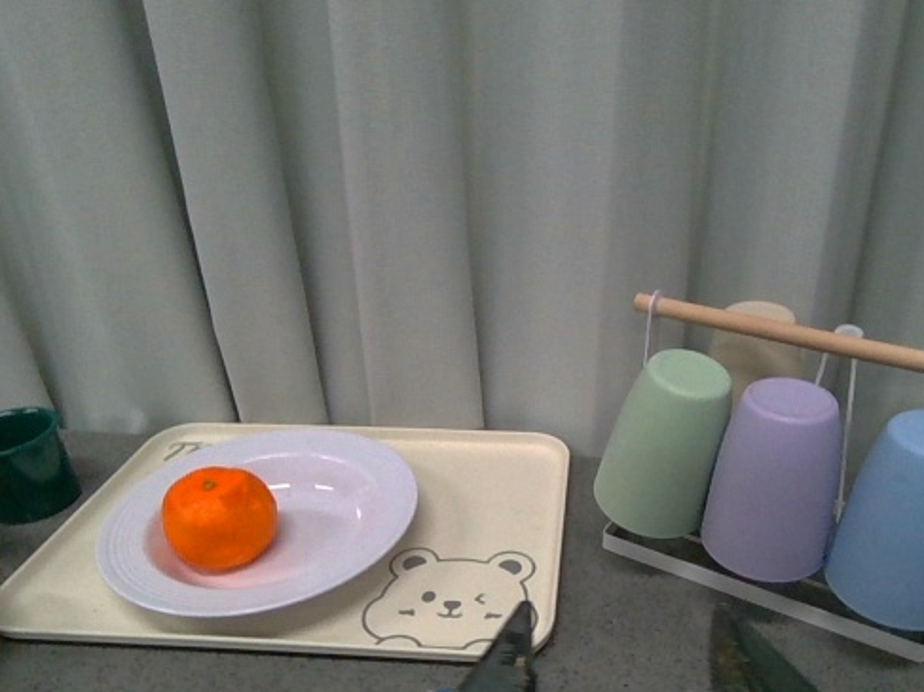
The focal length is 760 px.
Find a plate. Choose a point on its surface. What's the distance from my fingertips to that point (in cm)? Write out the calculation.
Where the fingertips would meet: at (602, 620), depth ≈ 10.0 cm
Plate: at (342, 488), depth ≈ 62.2 cm
Forward = object depth - fingertip depth = 62.2 - 10.0 = 52.2 cm
Right of the fingertips ≈ -17.3 cm
Down from the fingertips ≈ 0.8 cm
Total distance = √(forward² + right² + down²) = √(52.2² + (-17.3)² + 0.8²) = 55.0 cm
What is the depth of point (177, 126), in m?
0.54
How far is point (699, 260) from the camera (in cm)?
62.4
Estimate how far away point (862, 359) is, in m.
0.47
